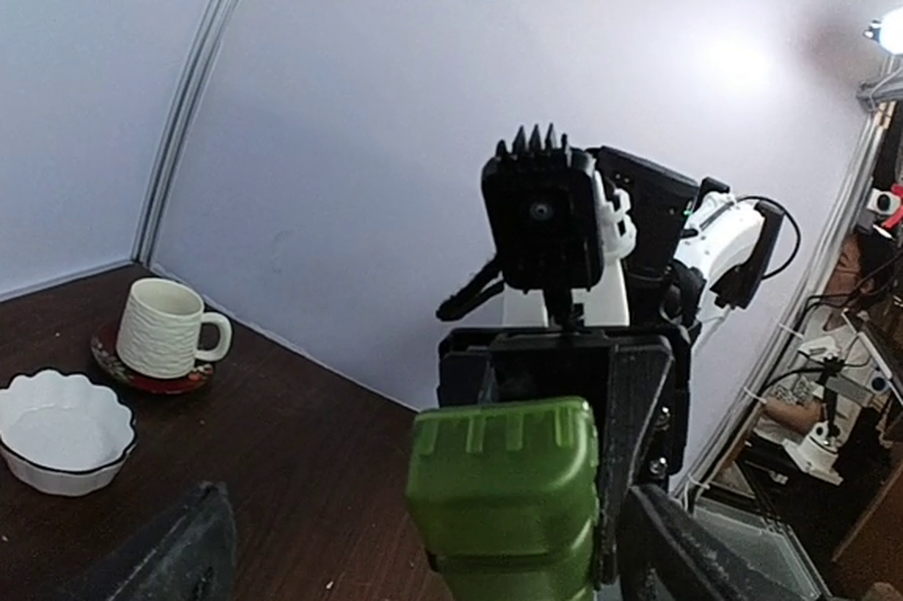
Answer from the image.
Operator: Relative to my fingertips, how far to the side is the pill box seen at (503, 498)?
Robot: Right 14 mm
